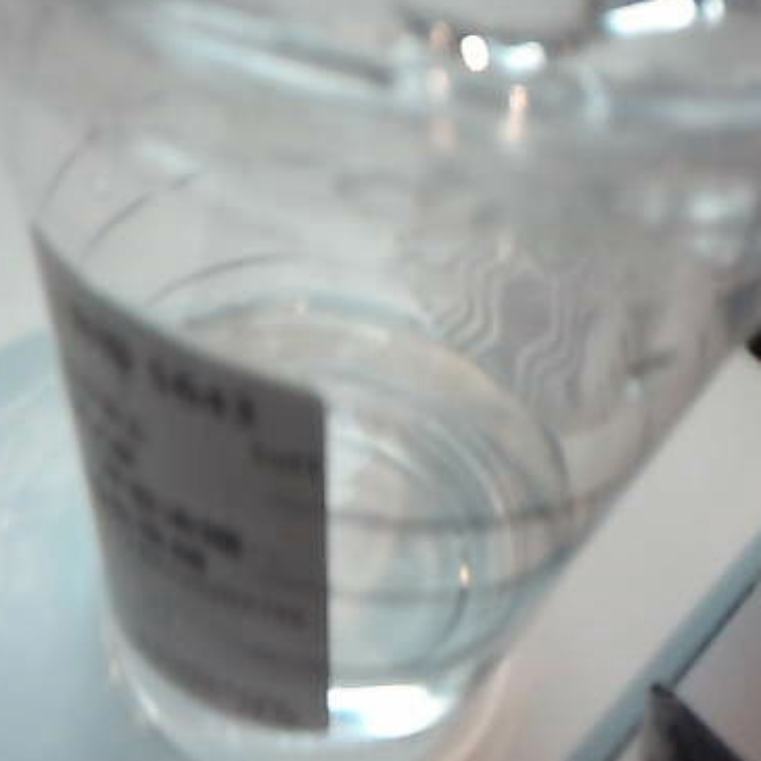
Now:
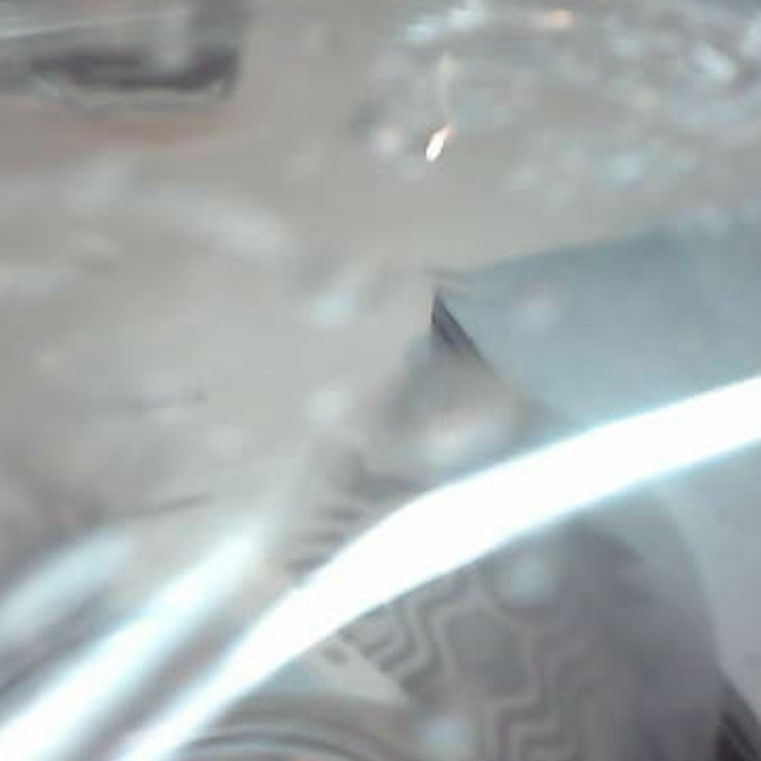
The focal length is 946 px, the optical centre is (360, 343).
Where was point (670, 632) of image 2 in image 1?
moved
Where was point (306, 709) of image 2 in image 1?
moved
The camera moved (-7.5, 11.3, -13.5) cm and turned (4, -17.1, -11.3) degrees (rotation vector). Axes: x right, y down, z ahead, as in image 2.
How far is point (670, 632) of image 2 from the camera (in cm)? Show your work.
In image 1: it moved, so can't triangulate
Estimated depth ≈ 15.3 cm
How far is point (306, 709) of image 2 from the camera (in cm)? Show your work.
In image 1: it moved, so can't triangulate
Estimated depth ≈ 15.2 cm
